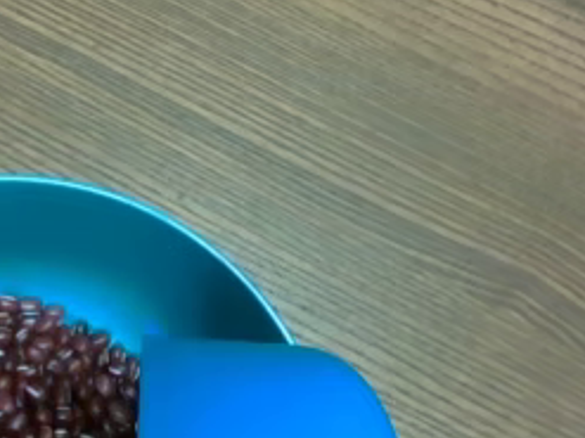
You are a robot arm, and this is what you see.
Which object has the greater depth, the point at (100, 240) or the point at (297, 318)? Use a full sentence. As for the point at (100, 240) and the point at (297, 318), the farther away is the point at (297, 318).
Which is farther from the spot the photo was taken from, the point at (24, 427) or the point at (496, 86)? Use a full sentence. In terms of distance to the camera, between the point at (24, 427) and the point at (496, 86) the larger belongs to the point at (496, 86).
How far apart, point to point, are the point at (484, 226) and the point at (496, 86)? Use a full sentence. The estimated distance from the point at (496, 86) to the point at (484, 226) is 73 mm.
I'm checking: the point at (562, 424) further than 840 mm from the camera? Nope
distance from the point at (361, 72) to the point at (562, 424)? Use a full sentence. As the crow flies, the point at (361, 72) to the point at (562, 424) is 177 mm.
